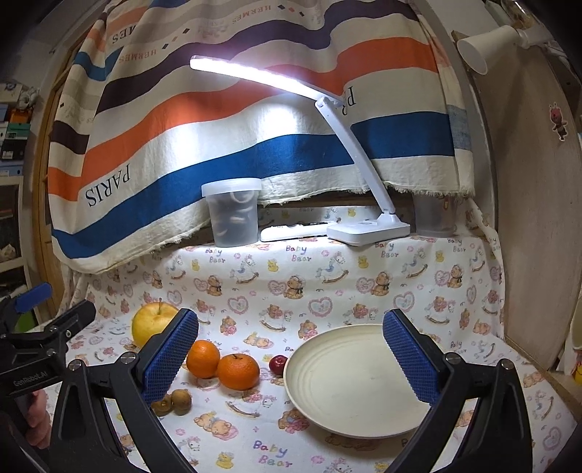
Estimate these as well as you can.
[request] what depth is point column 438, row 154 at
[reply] Roughly 0.238 metres
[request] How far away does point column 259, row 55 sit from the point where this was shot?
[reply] Roughly 0.303 metres
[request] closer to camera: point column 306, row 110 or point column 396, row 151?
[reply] Point column 396, row 151
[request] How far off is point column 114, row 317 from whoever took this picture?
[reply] Roughly 0.368 metres
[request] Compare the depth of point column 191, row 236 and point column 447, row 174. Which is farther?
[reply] Point column 191, row 236
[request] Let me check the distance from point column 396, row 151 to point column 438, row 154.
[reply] Roughly 0.064 metres
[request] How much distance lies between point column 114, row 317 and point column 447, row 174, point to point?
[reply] Roughly 0.680 metres
